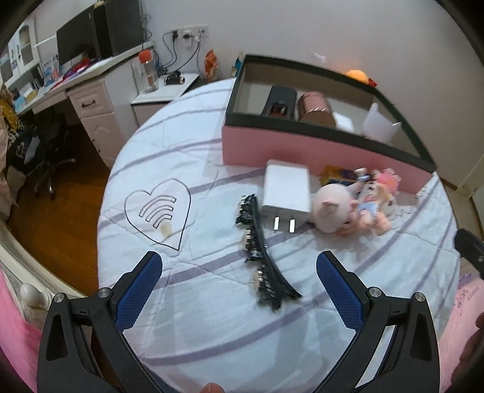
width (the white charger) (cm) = 4.0
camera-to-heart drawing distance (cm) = 14.9
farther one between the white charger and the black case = black case
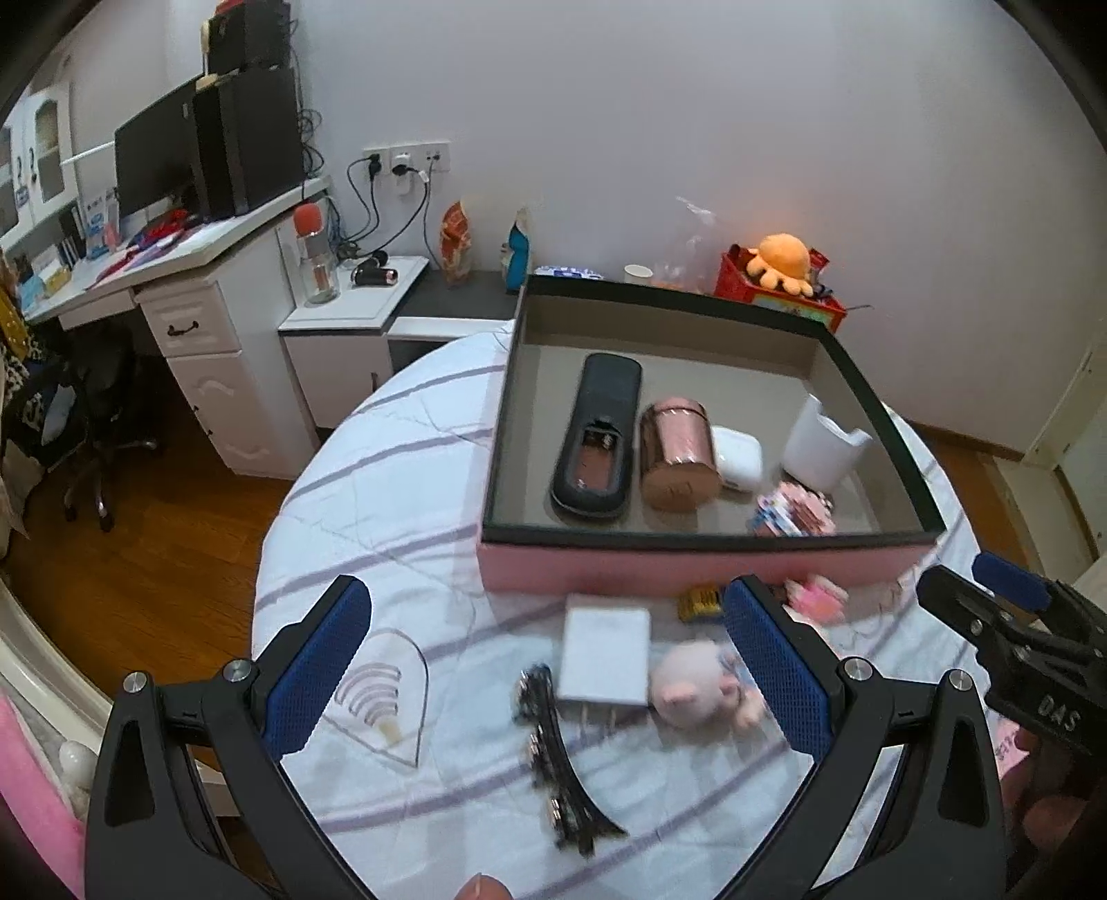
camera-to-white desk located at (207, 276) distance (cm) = 60.1
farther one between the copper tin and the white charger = copper tin
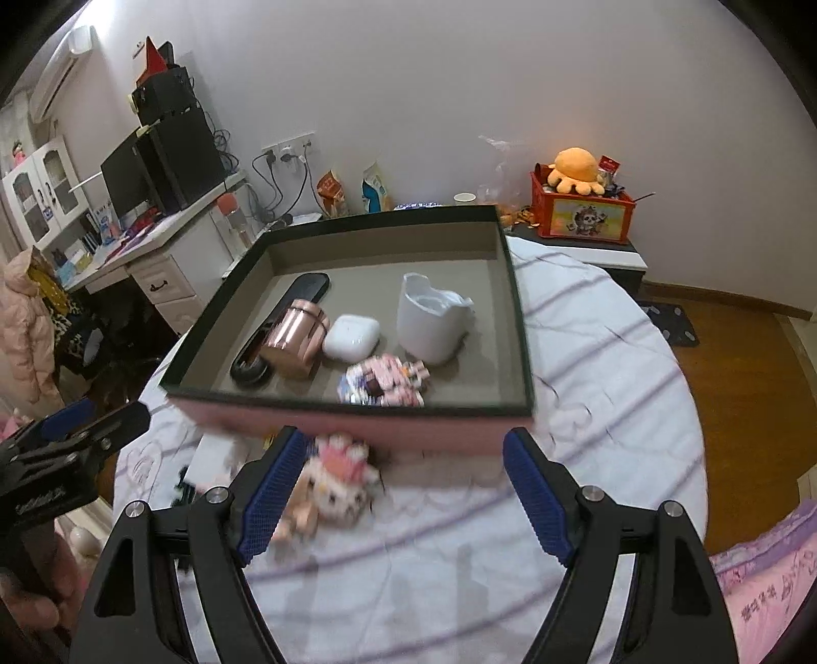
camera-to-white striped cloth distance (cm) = 20.6
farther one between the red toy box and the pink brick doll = red toy box
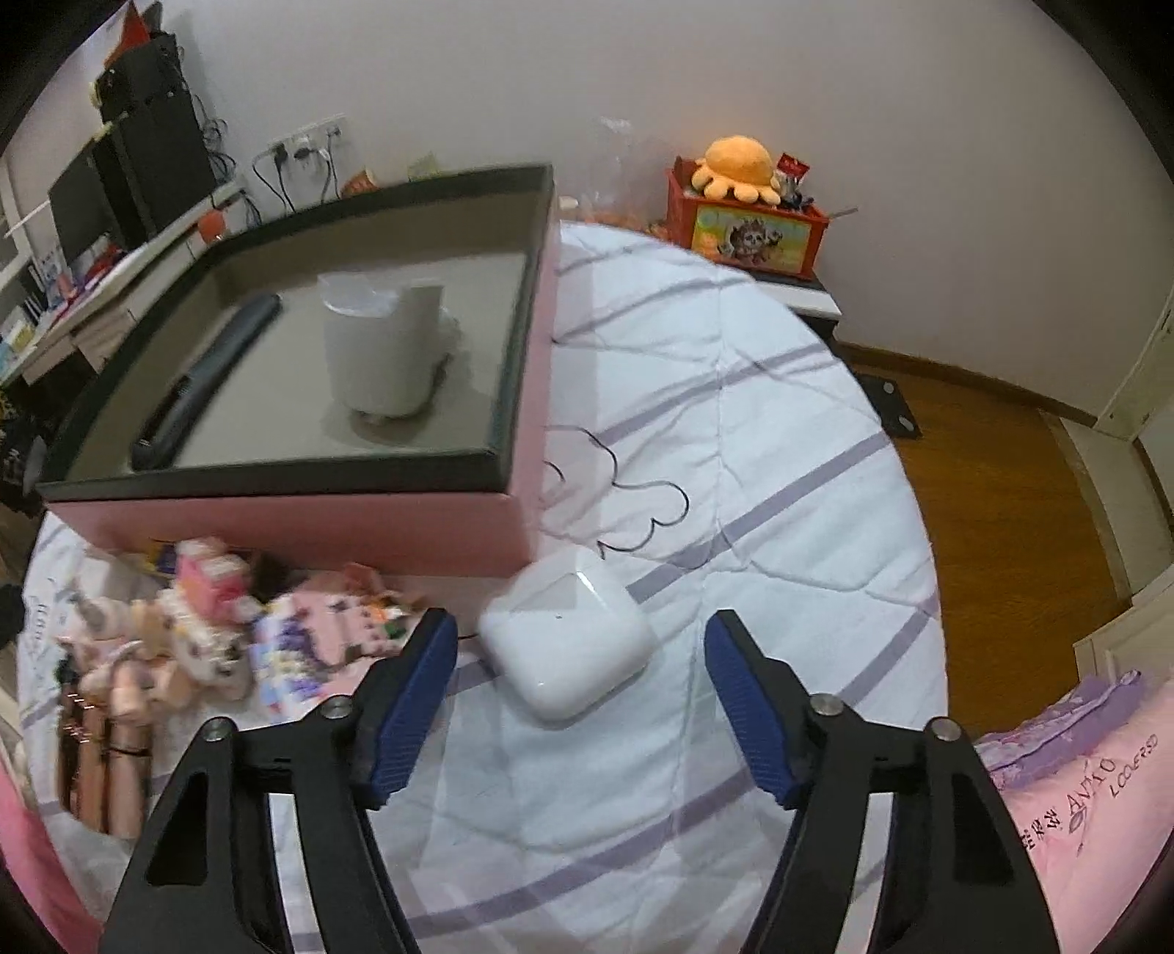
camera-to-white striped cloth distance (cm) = 17.7
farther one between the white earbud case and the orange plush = orange plush
